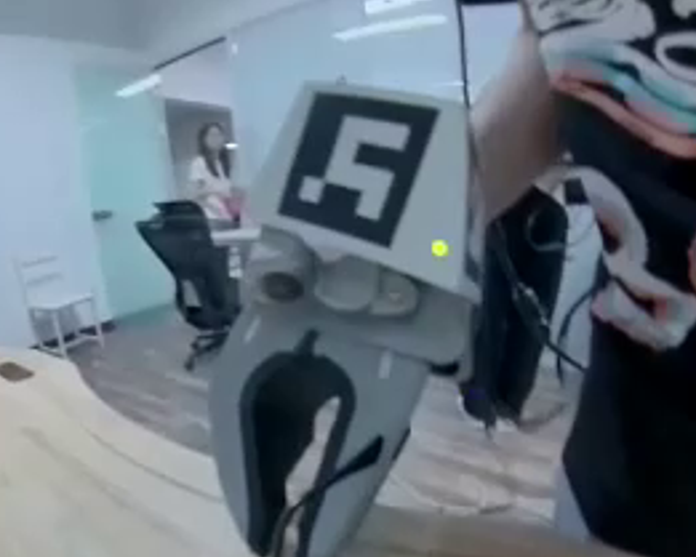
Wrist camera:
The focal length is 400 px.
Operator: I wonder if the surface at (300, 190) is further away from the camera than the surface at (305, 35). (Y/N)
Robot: N
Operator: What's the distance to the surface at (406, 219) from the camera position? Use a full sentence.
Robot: The photo places the surface at (406, 219) at a depth of 0.14 meters.
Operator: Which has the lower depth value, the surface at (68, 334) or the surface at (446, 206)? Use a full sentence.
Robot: In this photo, of the surface at (68, 334) and the surface at (446, 206), the one closer to the camera is the surface at (446, 206).
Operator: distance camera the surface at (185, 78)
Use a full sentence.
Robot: The surface at (185, 78) has a depth from the camera of 3.72 meters.
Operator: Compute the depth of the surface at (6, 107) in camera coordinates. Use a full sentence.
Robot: The surface at (6, 107) is at a depth of 2.45 meters.
